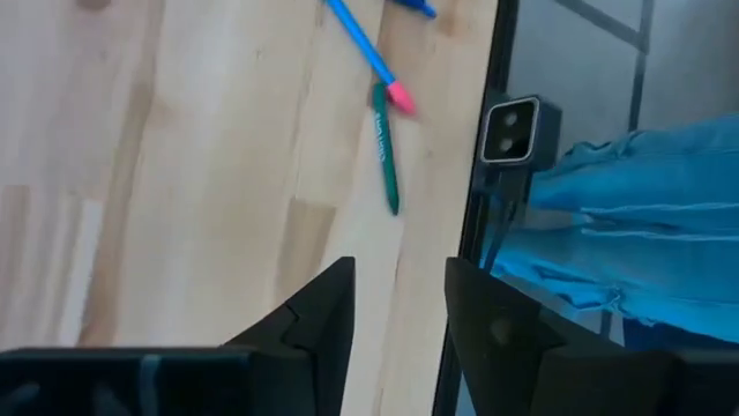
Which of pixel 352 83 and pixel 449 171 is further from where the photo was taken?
pixel 449 171

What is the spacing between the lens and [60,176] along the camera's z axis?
18.4 cm

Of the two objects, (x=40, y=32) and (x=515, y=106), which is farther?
(x=515, y=106)

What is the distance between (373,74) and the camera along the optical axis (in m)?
0.250

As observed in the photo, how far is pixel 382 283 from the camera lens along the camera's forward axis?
259 millimetres

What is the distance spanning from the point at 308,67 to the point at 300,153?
5.4 centimetres

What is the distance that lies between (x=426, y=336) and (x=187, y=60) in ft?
0.778

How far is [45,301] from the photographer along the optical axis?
0.183m

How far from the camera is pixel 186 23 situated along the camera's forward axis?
0.204 metres

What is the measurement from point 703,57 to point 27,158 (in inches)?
105.39

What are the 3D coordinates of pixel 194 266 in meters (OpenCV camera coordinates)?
(-0.100, 0.031, 0.210)

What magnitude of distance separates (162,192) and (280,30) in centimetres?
11.7

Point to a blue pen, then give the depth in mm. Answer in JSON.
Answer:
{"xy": [353, 30], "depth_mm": 238}

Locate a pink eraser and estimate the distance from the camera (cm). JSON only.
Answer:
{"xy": [402, 98], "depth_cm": 25.3}

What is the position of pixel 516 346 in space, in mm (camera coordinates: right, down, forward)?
(26, 24, 66)

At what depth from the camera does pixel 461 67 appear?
0.279 meters

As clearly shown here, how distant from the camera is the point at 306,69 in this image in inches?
9.13

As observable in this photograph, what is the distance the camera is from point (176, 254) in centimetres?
20.6

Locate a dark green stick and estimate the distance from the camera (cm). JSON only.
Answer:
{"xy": [385, 150], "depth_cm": 25.2}

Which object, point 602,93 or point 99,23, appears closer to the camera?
point 99,23
